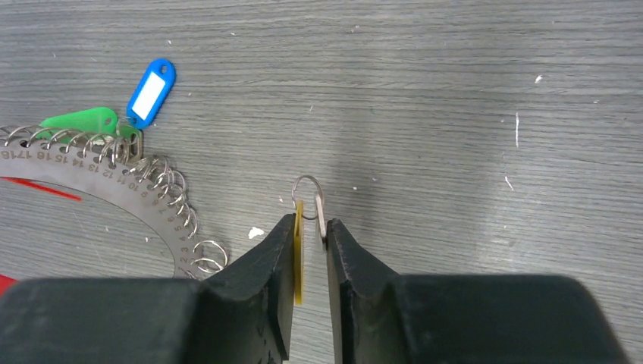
Is the yellow tag seen at 298,234 located up or down from the blue tag seen at 155,85, as seen in the picture?
Answer: down
Toward the yellow tag seen at 298,234: must the blue tag seen at 155,85 shift left or right in the frame?
Answer: right
If the blue tag seen at 155,85 stays put, does the yellow tag seen at 298,234 need a nudge closer to the camera or farther from the camera to meet it?
Answer: farther
